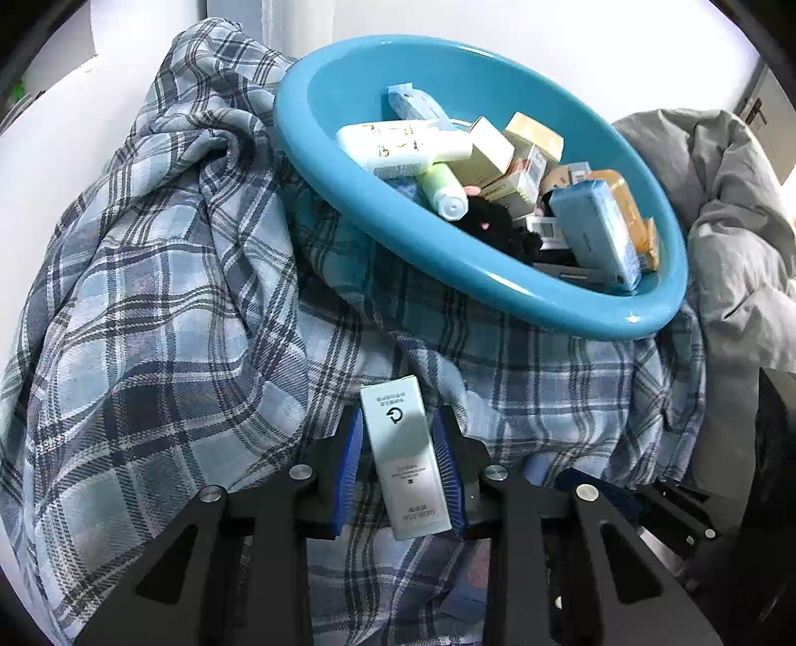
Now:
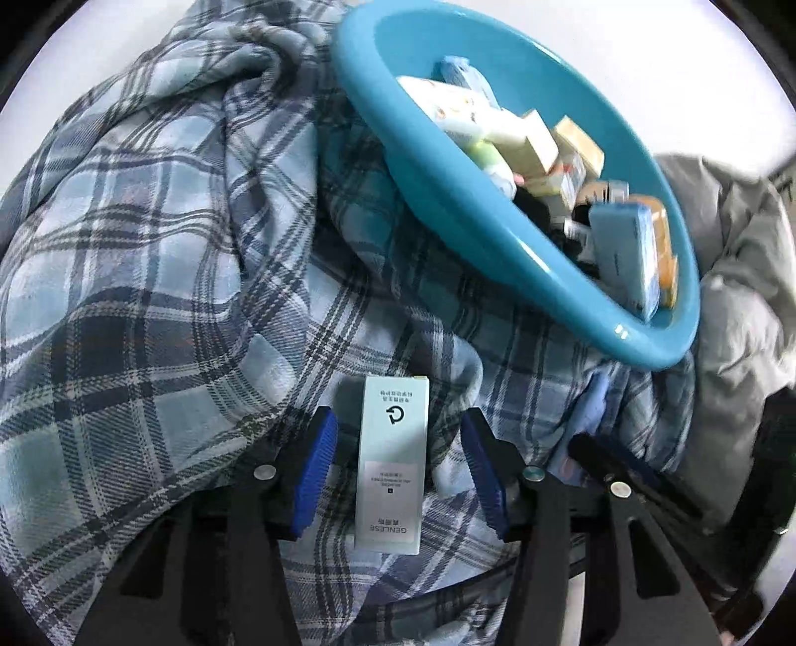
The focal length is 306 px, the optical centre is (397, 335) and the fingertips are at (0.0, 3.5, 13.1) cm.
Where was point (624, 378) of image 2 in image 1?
[630, 351]
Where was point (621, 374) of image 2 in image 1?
[625, 348]
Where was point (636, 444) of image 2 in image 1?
[652, 409]
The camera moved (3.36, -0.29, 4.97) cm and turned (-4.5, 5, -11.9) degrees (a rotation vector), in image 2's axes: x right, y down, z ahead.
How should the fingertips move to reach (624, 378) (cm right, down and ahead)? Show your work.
In image 1: (630, 351)
Lens distortion: too large to triangulate
Estimated depth ≈ 15.2 cm
Right of the camera ≈ 14.2 cm
Down from the camera ≈ 2.7 cm
From the fingertips = (right, down, depth) - fingertips = (14.2, 2.7, 15.2) - (0.0, 3.5, 13.1) = (14.2, -0.8, 2.1) cm
Would closing now pinch that exact spot? no
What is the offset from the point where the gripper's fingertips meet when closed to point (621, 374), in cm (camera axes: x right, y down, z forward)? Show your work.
In image 1: (625, 348)
Lens distortion: too large to triangulate
Estimated depth ≈ 15.3 cm
Right of the camera ≈ 14.0 cm
Down from the camera ≈ 2.5 cm
From the fingertips = (right, down, depth) - fingertips = (14.0, 2.5, 15.3) - (0.0, 3.5, 13.1) = (14.0, -1.0, 2.2) cm
Would closing now pinch that exact spot? no
